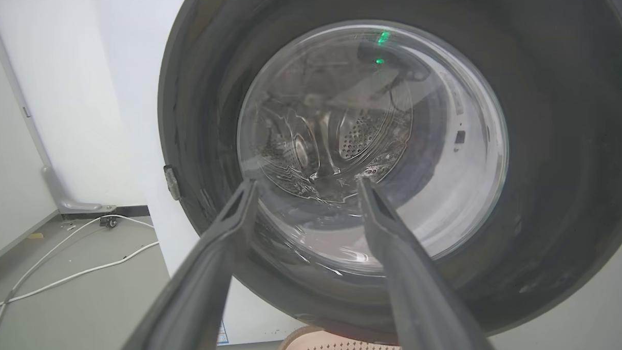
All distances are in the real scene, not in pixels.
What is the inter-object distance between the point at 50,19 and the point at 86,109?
11.47 inches

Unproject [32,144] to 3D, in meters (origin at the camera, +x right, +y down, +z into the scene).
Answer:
(-1.024, -0.111, 0.886)

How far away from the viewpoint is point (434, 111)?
0.39 m

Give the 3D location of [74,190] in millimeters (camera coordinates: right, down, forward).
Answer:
(-971, 66, 1014)

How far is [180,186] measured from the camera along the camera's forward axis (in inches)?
13.34

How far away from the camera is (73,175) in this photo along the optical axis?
983 millimetres

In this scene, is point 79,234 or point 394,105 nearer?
point 394,105

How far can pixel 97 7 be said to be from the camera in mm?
269

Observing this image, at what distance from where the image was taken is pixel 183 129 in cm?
31.5

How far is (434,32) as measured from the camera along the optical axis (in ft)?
0.97

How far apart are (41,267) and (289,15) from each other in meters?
1.14

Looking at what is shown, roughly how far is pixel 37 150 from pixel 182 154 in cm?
103.9

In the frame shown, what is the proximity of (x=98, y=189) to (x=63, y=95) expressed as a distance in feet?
1.24

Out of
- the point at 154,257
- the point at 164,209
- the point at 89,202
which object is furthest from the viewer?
the point at 89,202

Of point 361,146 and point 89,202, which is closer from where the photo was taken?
point 361,146

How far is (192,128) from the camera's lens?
319mm

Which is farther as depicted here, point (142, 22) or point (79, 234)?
point (79, 234)

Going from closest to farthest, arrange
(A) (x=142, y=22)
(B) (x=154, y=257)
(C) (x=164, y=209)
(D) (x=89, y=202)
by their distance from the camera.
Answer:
1. (A) (x=142, y=22)
2. (C) (x=164, y=209)
3. (B) (x=154, y=257)
4. (D) (x=89, y=202)

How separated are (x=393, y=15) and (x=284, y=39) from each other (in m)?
0.13

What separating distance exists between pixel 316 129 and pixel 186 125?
19.0 centimetres

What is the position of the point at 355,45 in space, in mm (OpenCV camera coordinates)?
(59, -170, 329)

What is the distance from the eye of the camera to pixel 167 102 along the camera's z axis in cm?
29.8

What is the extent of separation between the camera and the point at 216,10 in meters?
0.26
